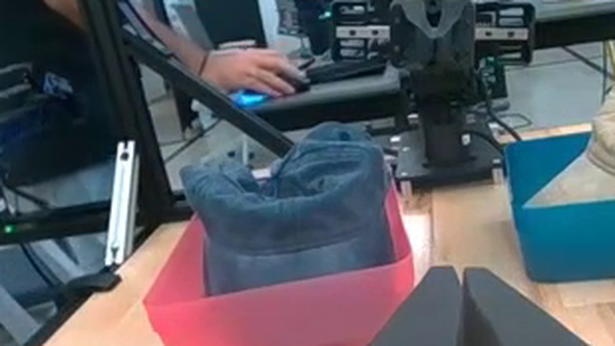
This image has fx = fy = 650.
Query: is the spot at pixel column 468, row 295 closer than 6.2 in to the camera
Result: yes
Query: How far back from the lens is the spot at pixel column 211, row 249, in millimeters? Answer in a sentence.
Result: The range from the camera to the spot at pixel column 211, row 249 is 513 mm.
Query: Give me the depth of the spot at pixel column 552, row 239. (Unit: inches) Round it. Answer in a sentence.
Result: The spot at pixel column 552, row 239 has a depth from the camera of 18 in.
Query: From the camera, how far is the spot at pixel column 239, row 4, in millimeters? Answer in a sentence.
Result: From where the picture was taken, the spot at pixel column 239, row 4 is about 4791 mm away.
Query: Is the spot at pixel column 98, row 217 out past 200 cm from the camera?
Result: no
